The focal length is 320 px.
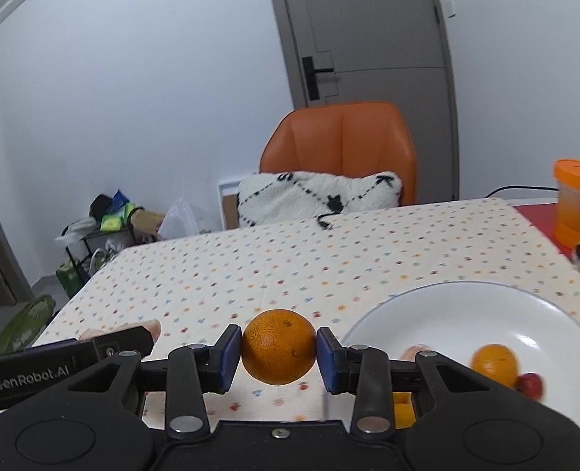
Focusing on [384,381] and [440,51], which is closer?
[384,381]

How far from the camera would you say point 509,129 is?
1.014 meters

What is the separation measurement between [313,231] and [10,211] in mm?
2749

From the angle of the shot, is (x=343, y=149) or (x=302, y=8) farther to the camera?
(x=302, y=8)

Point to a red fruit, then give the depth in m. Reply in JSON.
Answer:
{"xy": [530, 385], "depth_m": 0.148}

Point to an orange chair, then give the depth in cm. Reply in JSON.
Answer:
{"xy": [340, 149], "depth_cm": 92.5}

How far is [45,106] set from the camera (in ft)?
5.047

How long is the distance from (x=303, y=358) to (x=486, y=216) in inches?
16.98

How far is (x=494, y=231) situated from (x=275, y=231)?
33.5 centimetres

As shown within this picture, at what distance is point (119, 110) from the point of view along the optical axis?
158.3cm

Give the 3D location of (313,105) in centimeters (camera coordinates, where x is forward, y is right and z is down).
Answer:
(154.7, 12.4, -67.2)

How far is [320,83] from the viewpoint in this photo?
1499 mm

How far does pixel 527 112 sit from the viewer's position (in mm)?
858

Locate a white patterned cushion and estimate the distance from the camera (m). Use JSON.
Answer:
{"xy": [314, 196], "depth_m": 0.842}

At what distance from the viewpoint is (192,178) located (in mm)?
1752

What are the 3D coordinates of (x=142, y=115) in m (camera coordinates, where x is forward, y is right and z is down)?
(1.600, -0.833, -0.701)

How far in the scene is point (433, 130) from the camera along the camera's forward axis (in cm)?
155.6

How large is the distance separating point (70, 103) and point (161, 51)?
714 mm

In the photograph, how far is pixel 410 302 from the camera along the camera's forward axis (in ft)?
0.795

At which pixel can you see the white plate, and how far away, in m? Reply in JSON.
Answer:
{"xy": [464, 307], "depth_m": 0.233}

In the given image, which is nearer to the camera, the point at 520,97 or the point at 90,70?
the point at 520,97
